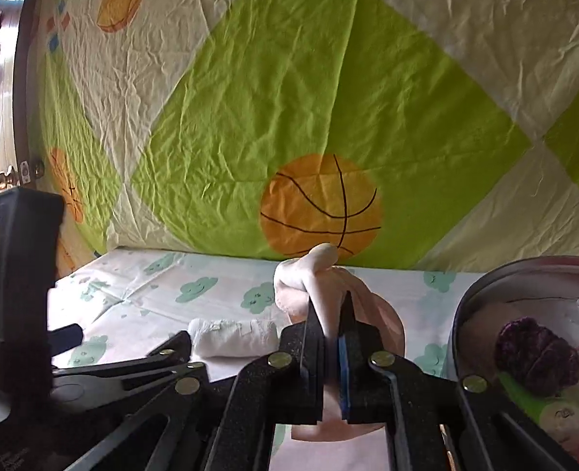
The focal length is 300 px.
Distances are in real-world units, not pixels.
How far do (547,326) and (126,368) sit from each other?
32.6cm

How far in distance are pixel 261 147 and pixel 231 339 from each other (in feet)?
0.67

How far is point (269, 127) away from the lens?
312mm

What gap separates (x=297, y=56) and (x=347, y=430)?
0.32 meters

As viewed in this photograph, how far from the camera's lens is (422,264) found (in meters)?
0.34

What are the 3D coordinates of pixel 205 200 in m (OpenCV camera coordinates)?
(-0.113, -0.045, 0.386)

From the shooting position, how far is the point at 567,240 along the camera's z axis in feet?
0.83

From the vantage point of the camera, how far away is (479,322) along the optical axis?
184 millimetres

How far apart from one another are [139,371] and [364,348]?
4.21 inches

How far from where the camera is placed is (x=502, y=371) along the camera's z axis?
0.428 feet

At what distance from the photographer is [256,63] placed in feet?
0.94

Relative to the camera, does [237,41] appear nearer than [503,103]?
No

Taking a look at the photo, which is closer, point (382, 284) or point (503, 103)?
point (503, 103)

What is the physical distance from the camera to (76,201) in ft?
1.68

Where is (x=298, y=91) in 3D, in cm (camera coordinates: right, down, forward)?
(0.6, -14.9, 28.5)

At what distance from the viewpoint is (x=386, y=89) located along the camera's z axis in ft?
0.83

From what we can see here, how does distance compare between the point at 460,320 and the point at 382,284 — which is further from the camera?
the point at 382,284

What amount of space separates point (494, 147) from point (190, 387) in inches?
12.57

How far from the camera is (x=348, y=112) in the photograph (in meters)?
0.28

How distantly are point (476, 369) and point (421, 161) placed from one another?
0.672ft

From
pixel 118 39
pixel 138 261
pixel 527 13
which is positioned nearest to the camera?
pixel 527 13

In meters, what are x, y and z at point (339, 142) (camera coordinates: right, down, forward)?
(0.050, -0.095, 0.293)

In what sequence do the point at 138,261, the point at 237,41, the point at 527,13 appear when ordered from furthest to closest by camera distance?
the point at 138,261 → the point at 237,41 → the point at 527,13
